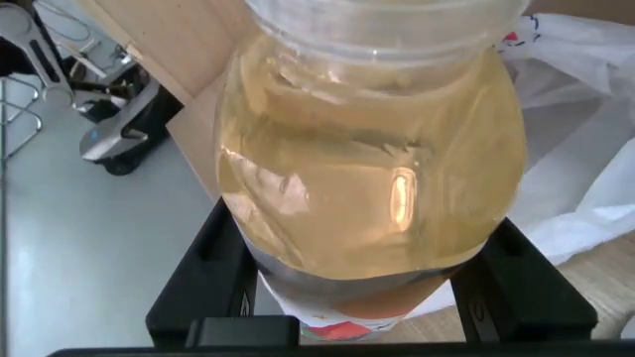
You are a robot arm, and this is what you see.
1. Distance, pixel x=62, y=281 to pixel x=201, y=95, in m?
1.45
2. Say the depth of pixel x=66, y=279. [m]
1.44
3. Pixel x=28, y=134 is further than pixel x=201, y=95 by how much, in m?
1.71
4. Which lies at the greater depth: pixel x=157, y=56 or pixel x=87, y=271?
pixel x=87, y=271
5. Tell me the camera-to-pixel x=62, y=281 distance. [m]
1.45
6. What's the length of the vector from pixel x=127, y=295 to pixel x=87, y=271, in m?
0.29
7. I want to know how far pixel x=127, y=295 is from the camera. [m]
1.29
